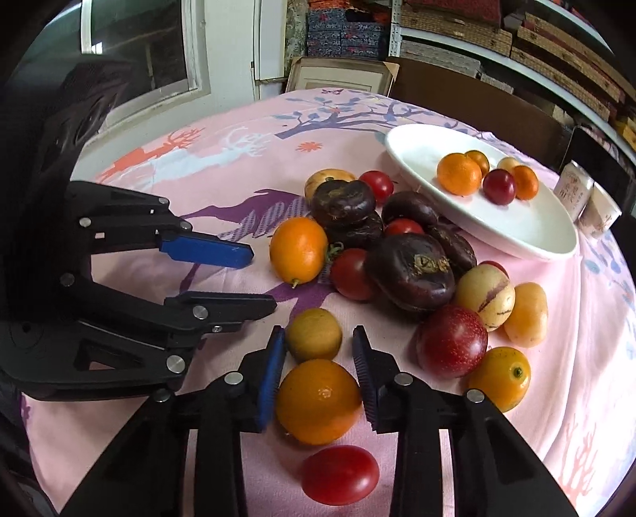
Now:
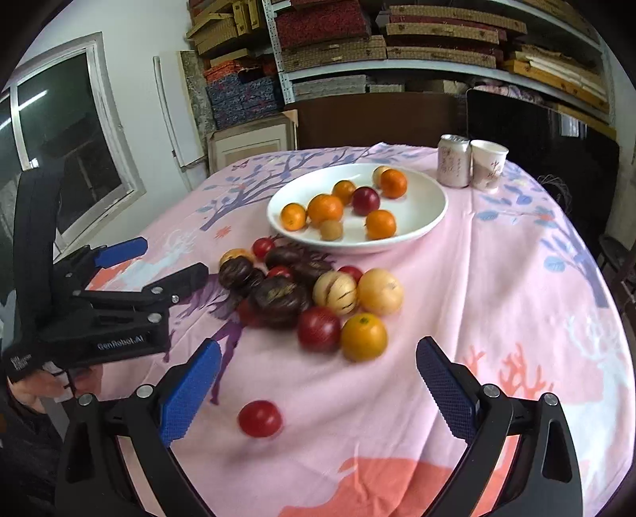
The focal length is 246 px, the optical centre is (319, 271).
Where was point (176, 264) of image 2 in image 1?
[232, 165]
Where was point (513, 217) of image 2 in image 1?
[609, 281]
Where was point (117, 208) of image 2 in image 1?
[173, 101]
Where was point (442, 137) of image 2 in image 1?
[571, 163]
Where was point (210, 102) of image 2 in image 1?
[306, 28]
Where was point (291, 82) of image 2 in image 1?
[402, 37]
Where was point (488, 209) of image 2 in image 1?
[592, 260]
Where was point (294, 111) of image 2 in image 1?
[397, 66]
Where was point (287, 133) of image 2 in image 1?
[381, 84]
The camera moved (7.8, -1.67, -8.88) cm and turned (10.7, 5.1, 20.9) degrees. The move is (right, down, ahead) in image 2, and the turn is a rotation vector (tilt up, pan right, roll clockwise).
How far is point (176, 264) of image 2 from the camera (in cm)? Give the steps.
Match in image 1: (232, 165)
Lens distortion: too large to triangulate
Depth by eye: about 34.1 cm
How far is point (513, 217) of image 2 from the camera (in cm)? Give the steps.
Match in image 1: (609, 281)
Lens distortion: too large to triangulate
Depth by eye: about 27.9 cm
